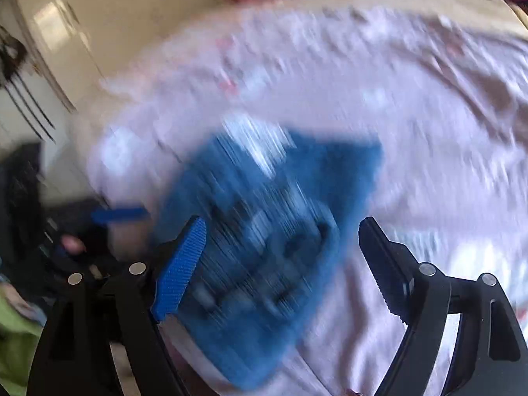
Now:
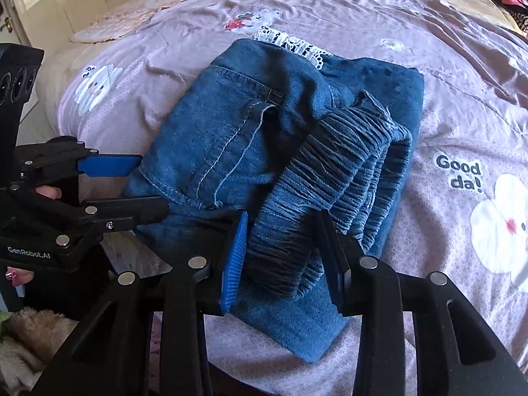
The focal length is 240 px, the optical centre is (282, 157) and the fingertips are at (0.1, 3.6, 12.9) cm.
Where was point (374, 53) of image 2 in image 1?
[352, 114]
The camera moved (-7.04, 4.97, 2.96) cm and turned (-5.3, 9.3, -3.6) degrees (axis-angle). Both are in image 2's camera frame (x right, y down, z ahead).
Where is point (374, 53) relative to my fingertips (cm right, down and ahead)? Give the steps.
Match in image 1: (352, 114)
Lens distortion: too large to triangulate
Estimated depth: about 25.8 cm
Right of the camera: about 11.3 cm
Down from the camera: about -12.7 cm
Offset = (right, down, depth) - fingertips = (11.3, -12.7, 25.8) - (0.1, 3.6, 12.9) = (11.2, -16.3, 12.9) cm
Would the fingertips close on that exact spot? no
